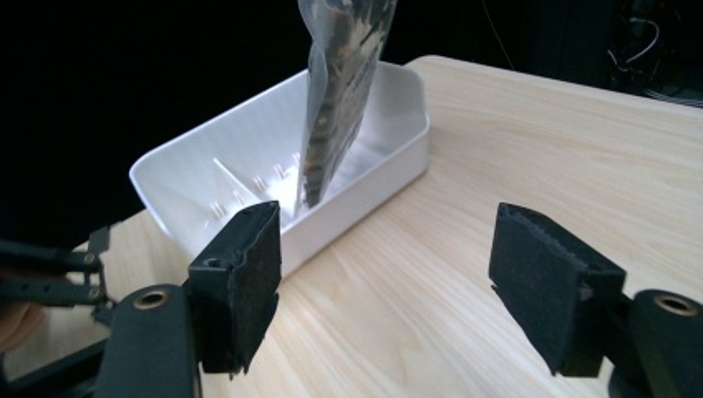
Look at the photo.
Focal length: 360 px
Question: Find the bag and give the pixel.
Answer: 339,92

Question: What's the distance to the spot at 342,101 from the camera position? Give it in inches.
Answer: 9.3 inches

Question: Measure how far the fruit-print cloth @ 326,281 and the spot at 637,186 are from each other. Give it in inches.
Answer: Not in this picture

Question: Locate the tray with one point.
Answer: 377,176

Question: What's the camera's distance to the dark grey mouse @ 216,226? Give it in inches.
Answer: No dark grey mouse in this image

